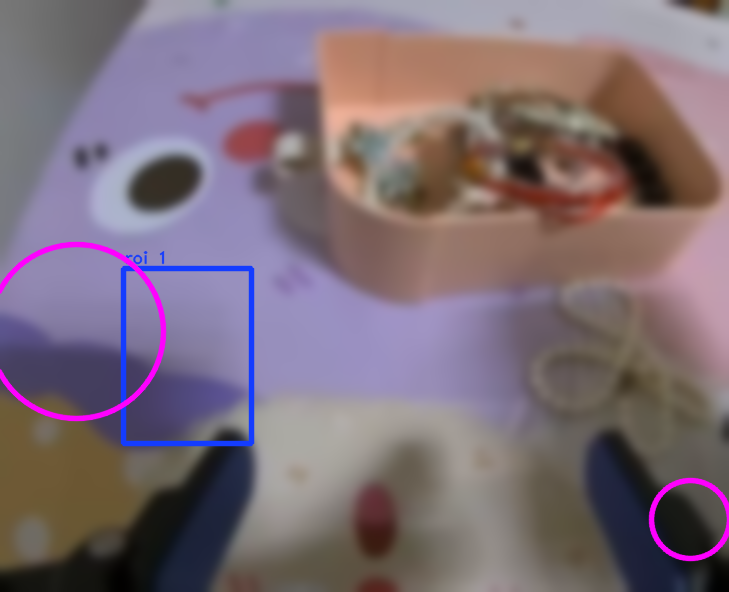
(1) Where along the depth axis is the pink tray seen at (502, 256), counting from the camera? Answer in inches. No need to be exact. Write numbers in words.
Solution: Seven inches.
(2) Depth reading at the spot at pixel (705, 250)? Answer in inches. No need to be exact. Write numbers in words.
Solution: Nine inches.
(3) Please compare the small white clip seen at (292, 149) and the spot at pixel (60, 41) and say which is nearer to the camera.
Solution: The small white clip seen at (292, 149).
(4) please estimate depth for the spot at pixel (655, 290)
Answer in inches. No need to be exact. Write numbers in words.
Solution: Eight inches.
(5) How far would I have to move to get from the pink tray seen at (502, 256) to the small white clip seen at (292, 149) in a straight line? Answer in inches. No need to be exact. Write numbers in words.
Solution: Four inches.
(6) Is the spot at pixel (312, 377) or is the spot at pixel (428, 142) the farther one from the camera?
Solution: The spot at pixel (428, 142).
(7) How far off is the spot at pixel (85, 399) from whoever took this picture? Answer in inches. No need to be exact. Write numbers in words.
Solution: Seven inches.
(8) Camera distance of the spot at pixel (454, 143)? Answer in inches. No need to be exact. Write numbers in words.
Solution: Nine inches.
